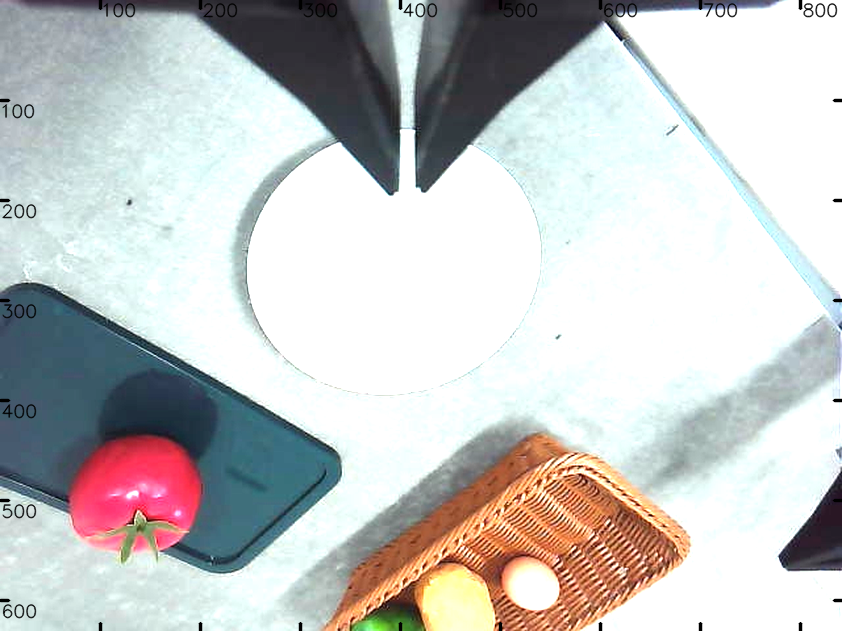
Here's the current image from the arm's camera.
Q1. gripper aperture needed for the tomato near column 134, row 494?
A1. Approx. 8.0 cm

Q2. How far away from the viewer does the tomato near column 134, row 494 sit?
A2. Approx. 37.6 cm

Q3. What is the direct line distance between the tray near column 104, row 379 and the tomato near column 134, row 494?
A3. Approx. 8.0 cm

